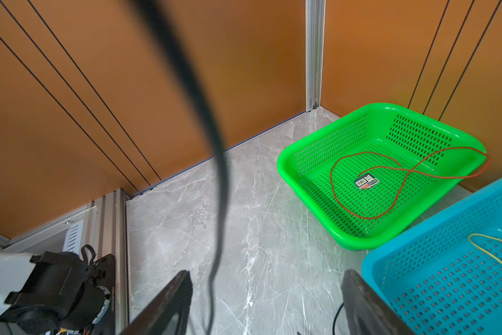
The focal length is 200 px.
What is the depth gap between the gripper fingertips and the teal basket at (460, 300), along the approach direction only?
(a) 12.9 cm (b) 3.3 cm (c) 25.7 cm (d) 6.5 cm
(a)
How far to the side of the end effector does the teal basket at (460, 300) lie?
(a) right 29.8 cm (b) left 29.8 cm
(a)
